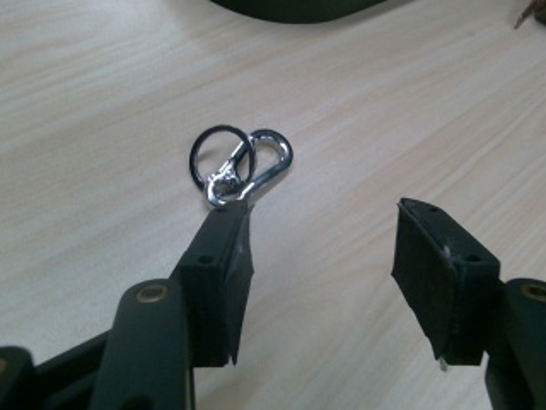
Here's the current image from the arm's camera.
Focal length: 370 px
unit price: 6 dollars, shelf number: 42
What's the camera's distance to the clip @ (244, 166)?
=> approx. 0.167 m
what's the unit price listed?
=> 6 dollars
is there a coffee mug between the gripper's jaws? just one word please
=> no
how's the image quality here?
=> it's a bit soft and grainy, but the main things are still easy to make out.
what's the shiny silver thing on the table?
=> it's a small metal carabiner clip with a ring attached.
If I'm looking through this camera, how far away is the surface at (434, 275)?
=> approx. 0.079 m
